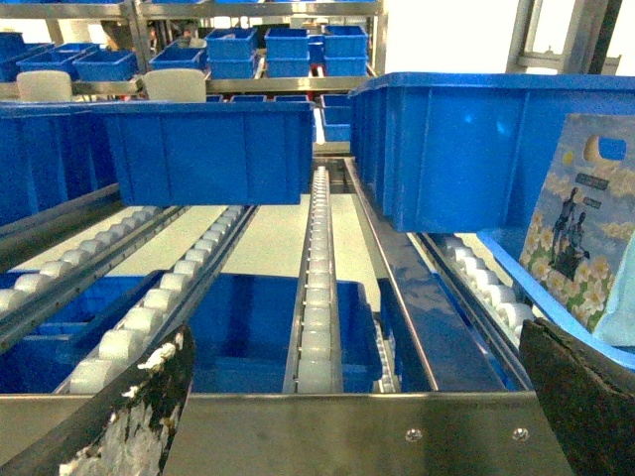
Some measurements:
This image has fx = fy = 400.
What's the spacing between the jaw tips and the flowered bag @ x=580, y=233?
approx 265 mm

I want to know the distance between the gripper fingertips and the roller lanes @ x=317, y=298.
269 mm, roughly.

